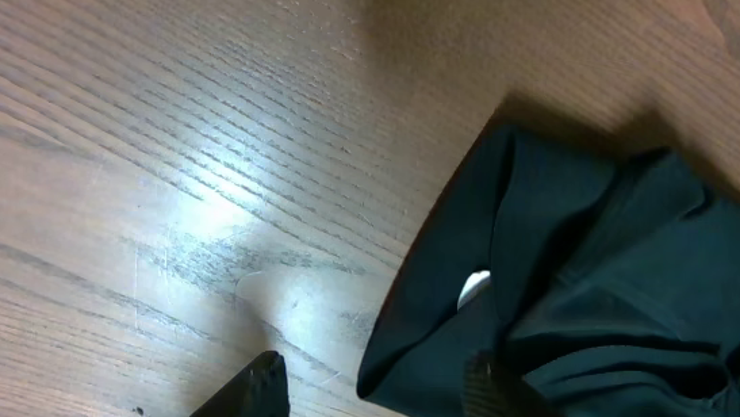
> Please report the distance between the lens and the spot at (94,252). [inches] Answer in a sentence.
The camera sees the spot at (94,252) at a depth of 8.8 in.
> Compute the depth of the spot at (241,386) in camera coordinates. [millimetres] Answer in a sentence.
Looking through the camera, the spot at (241,386) is about 74 mm away.
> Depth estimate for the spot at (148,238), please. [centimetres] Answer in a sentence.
The distance from the camera to the spot at (148,238) is 22.3 cm.
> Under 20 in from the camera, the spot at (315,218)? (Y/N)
Y.
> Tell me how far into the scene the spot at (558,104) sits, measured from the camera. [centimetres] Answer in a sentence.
The estimated depth of the spot at (558,104) from the camera is 21.5 cm.
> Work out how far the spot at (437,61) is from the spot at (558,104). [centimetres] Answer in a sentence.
The distance separating the spot at (437,61) and the spot at (558,104) is roughly 6.5 cm.
